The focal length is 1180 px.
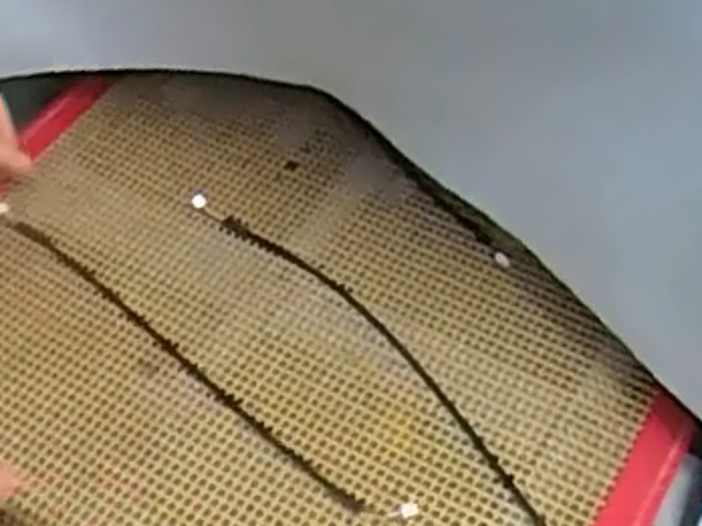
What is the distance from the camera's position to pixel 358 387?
21.42 inches

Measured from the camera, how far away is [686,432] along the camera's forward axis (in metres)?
0.519

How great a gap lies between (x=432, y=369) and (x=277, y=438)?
0.080 metres

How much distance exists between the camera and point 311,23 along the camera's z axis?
52.6 centimetres

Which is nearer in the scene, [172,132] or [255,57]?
[255,57]

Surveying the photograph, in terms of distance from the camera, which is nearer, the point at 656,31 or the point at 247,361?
the point at 656,31

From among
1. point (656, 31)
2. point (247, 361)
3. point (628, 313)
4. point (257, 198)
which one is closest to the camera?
point (656, 31)

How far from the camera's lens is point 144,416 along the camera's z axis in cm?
54.4

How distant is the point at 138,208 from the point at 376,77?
0.160 metres

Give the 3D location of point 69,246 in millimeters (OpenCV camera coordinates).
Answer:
(-147, -8, 613)

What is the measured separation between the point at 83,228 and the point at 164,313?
0.243 feet

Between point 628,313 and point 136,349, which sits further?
point 136,349

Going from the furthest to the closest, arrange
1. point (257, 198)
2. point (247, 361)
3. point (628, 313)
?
point (257, 198), point (247, 361), point (628, 313)

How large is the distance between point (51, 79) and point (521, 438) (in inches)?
12.72

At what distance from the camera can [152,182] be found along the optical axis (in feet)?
2.062

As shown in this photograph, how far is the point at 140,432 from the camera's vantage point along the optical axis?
21.19 inches

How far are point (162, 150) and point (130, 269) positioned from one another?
0.258 ft

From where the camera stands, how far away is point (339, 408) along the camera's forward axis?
53.9cm

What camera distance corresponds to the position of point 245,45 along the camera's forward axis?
0.572 m

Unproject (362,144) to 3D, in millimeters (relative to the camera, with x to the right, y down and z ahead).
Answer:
(6, -65, 641)

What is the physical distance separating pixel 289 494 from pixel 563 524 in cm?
11.7

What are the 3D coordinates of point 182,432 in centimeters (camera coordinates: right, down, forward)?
(-7.7, 7.7, 53.6)

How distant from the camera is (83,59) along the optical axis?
0.628 meters
